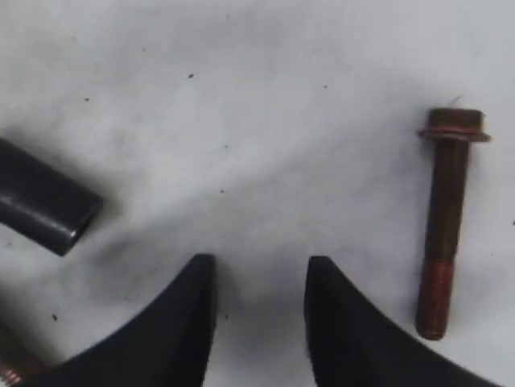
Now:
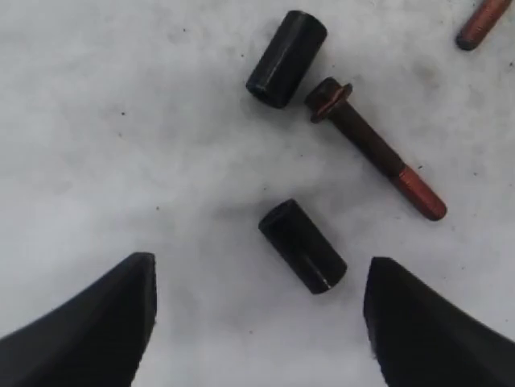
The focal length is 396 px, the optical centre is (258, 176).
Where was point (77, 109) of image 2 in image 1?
out of view
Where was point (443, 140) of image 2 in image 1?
out of view
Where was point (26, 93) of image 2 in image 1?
out of view
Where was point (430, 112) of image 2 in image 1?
out of view
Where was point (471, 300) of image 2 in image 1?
out of view
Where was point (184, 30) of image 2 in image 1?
out of view
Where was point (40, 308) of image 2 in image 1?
out of view
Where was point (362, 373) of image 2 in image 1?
out of view
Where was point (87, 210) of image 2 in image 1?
out of view
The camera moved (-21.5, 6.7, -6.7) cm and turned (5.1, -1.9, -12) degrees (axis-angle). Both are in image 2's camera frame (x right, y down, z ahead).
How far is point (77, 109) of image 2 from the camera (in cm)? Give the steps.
Same point in image 1: out of view, so can't triangulate
Depth by eye ≈ 15.2 cm
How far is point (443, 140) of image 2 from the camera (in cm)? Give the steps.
Same point in image 1: out of view, so can't triangulate
Depth by eye ≈ 17.3 cm
